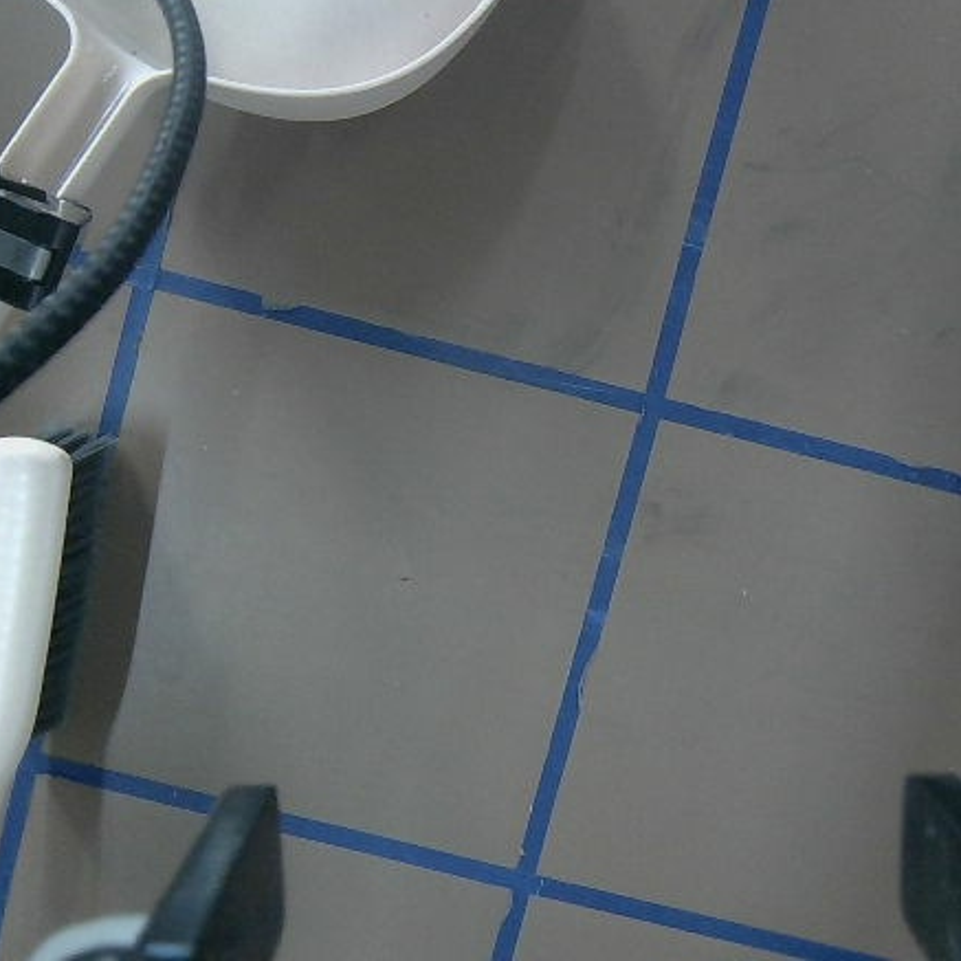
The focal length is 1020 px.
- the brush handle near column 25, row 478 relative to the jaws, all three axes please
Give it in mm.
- For the jaws to reach the brush handle near column 25, row 478, they need to travel 217 mm left, 13 mm up and 265 mm forward.
